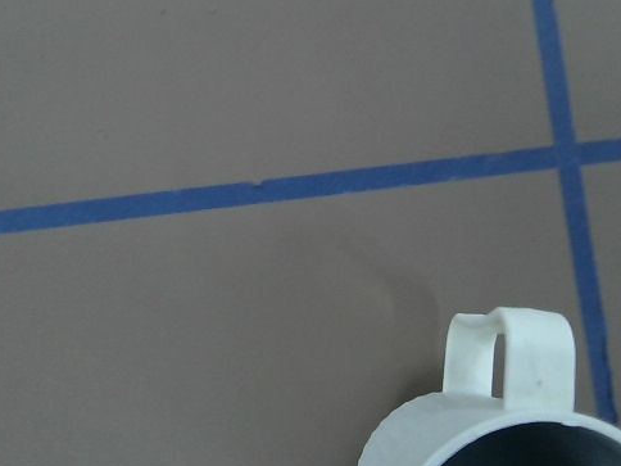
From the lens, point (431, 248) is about 9.9 inches away.
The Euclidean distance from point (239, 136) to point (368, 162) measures 2.2 inches.
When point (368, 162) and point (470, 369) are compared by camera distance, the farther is point (368, 162).
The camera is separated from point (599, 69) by 10.1 inches.
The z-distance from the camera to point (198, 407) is 9.8 inches.
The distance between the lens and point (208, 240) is 10.0 inches.
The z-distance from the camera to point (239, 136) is 10.1 inches.
